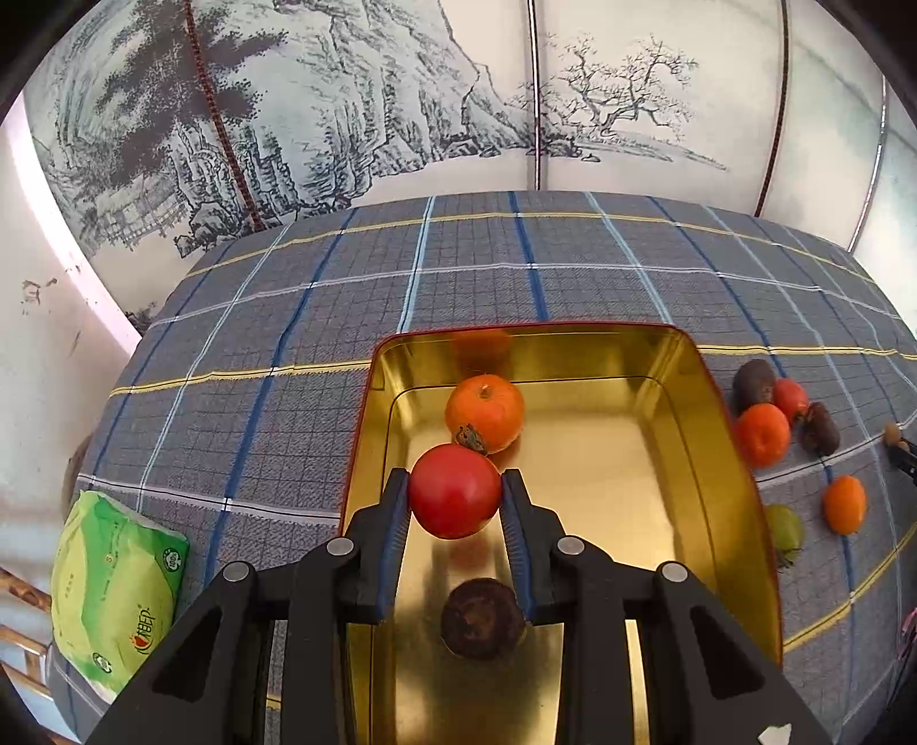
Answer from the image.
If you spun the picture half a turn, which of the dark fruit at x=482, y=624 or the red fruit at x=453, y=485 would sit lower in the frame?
the red fruit
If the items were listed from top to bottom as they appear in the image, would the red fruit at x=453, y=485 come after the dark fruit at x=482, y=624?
no
